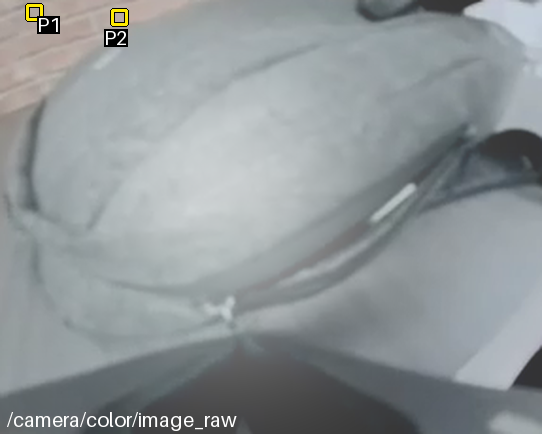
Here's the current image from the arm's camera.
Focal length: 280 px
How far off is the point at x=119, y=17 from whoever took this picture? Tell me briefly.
It's roughly 541 mm from the lens.
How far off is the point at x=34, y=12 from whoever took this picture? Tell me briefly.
I'd say 433 mm.
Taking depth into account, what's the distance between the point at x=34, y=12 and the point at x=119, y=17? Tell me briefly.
My estimate is 210 mm.
